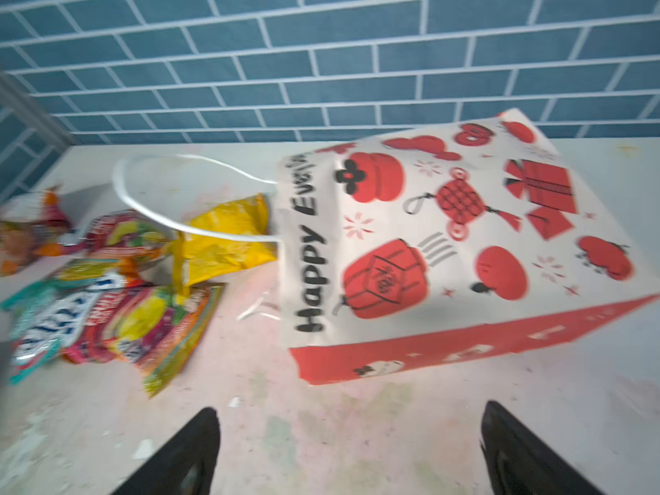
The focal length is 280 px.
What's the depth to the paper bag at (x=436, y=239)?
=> 0.201 metres
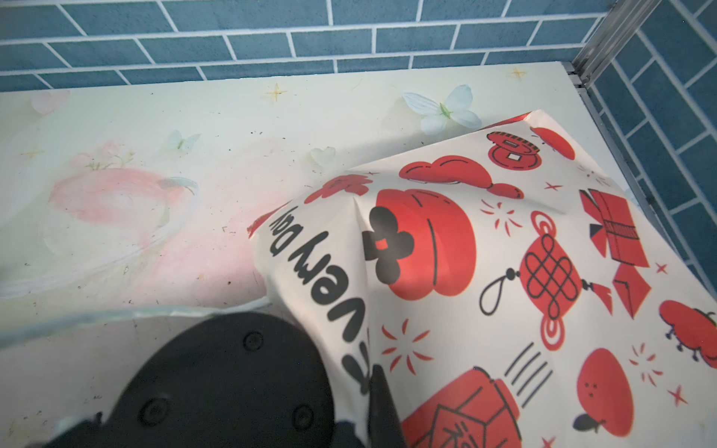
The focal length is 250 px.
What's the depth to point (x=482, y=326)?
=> 0.120 metres
